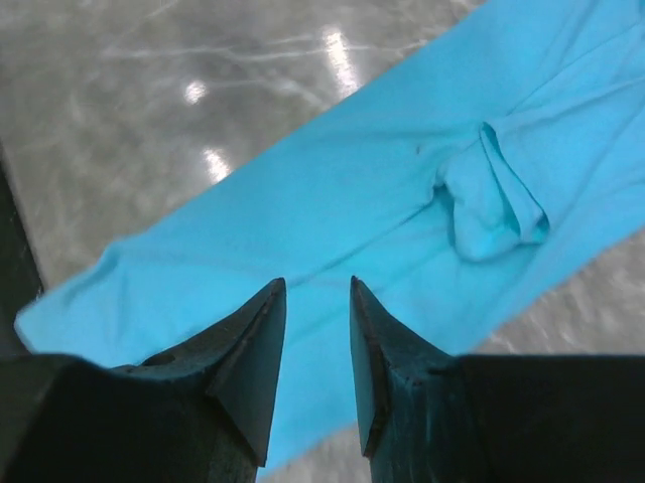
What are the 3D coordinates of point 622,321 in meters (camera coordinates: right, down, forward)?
(0.237, 0.067, 0.318)

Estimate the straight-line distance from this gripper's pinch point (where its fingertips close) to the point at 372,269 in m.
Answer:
0.180

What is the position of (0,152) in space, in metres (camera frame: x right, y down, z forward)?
(-0.296, -0.078, 0.351)

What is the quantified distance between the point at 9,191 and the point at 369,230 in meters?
0.321

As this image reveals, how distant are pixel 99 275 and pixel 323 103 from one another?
0.244m

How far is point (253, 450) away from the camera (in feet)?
0.288

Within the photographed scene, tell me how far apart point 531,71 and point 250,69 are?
0.228 metres

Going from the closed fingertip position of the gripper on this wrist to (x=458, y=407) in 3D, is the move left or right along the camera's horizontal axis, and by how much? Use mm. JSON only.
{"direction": "right", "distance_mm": 16}

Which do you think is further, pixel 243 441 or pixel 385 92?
pixel 385 92

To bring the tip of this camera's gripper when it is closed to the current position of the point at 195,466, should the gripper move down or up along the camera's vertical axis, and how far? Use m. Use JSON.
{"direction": "down", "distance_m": 0.016}

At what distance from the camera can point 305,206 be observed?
329mm

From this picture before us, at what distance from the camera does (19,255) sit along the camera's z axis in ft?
1.150

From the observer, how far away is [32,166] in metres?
0.350

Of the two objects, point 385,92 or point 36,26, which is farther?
point 36,26

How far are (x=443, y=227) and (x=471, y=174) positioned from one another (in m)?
0.048

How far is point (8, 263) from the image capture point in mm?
352

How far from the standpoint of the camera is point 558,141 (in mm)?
307

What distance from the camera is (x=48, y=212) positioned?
349 mm

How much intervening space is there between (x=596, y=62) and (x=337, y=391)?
0.337 m

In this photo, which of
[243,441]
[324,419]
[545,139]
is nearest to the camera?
[243,441]

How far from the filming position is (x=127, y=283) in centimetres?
34.3

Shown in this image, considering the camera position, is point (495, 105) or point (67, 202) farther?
point (67, 202)

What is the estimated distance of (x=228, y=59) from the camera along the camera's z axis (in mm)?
335

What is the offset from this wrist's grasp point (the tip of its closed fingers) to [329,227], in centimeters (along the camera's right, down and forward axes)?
(0.4, -2.8, 17.8)

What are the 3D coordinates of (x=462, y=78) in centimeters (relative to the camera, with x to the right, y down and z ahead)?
(10.5, -12.8, 31.3)

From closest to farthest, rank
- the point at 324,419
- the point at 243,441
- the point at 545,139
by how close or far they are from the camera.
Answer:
the point at 243,441 < the point at 545,139 < the point at 324,419

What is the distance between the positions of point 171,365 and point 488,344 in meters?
0.307
